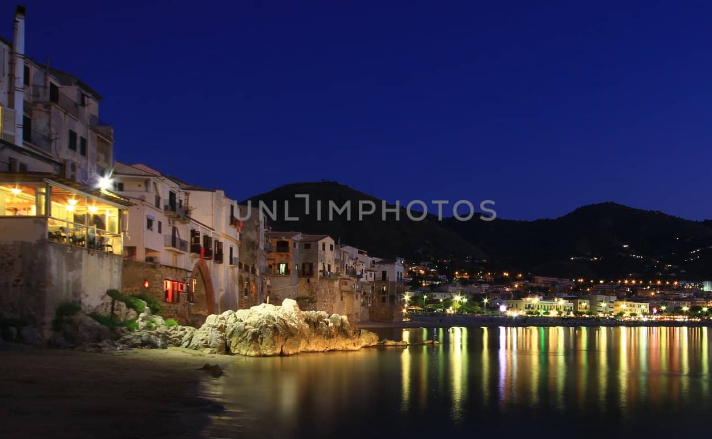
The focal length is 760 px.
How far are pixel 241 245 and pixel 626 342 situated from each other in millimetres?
40474

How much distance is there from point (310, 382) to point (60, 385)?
34.7ft

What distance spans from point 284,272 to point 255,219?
10584 millimetres

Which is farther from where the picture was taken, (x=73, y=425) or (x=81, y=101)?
(x=81, y=101)

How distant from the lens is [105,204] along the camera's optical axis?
34.1m

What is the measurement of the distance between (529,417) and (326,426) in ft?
22.0

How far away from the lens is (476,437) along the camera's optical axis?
1876cm

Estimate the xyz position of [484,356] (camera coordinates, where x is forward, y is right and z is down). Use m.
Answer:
(47.51, 8.01, 8.57)

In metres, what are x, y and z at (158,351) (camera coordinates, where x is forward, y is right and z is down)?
(30.91, -7.99, 5.35)

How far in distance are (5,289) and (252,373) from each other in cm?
942

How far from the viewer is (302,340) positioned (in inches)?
1603

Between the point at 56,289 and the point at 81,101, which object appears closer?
the point at 56,289

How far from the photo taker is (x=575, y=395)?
27531mm

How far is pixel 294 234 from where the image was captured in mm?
78030

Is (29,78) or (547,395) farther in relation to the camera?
(29,78)

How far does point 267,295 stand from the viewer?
2744 inches

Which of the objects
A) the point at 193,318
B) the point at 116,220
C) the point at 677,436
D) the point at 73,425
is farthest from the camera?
the point at 193,318

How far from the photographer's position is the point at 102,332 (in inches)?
1168

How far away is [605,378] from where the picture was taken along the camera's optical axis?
34609mm

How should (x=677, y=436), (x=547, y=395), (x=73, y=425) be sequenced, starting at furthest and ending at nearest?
(x=547, y=395), (x=677, y=436), (x=73, y=425)

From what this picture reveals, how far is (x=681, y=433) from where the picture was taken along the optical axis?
20.0 meters

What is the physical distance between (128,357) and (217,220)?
27224 mm

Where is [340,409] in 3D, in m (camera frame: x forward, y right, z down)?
(22.06, -0.44, 5.49)
